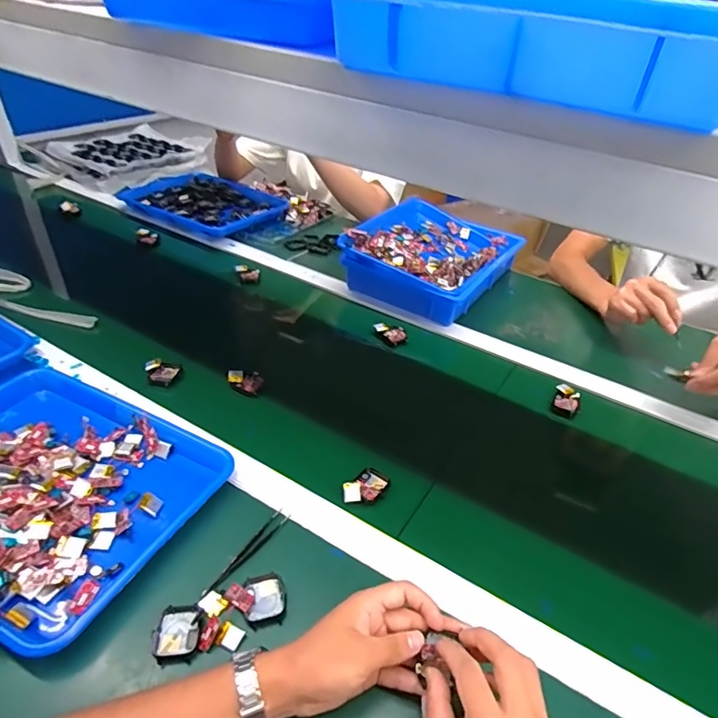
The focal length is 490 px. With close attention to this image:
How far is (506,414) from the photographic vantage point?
1191mm

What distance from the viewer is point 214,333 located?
131.7 centimetres

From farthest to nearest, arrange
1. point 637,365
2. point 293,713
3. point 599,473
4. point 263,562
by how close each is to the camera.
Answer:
point 599,473 → point 637,365 → point 263,562 → point 293,713

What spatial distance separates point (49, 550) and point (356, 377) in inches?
35.82

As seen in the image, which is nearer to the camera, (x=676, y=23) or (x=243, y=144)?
(x=676, y=23)

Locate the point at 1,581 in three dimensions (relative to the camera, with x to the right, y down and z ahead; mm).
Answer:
(-313, 196, 431)

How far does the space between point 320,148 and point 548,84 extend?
6.01 inches

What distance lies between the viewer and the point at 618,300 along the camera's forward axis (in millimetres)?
781

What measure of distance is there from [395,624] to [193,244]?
2.814 ft

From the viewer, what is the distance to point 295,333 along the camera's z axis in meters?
1.32

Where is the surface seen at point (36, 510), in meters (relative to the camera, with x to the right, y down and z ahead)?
(-0.316, 0.151, 0.487)

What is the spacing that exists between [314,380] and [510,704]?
1098 millimetres

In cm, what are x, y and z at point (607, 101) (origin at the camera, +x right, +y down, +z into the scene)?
(11.2, -11.5, 22.2)

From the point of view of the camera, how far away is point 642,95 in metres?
0.21

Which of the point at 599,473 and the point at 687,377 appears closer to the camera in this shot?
the point at 687,377

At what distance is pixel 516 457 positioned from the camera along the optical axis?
118.1 centimetres

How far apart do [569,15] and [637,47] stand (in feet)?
0.10

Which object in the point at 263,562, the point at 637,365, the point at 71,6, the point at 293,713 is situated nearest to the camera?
the point at 293,713

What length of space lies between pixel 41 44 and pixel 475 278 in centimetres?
63.8

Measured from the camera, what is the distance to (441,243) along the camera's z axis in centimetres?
98.1

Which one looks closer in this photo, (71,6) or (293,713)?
(293,713)

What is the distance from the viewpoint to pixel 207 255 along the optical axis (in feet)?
3.39

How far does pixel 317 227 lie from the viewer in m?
1.12
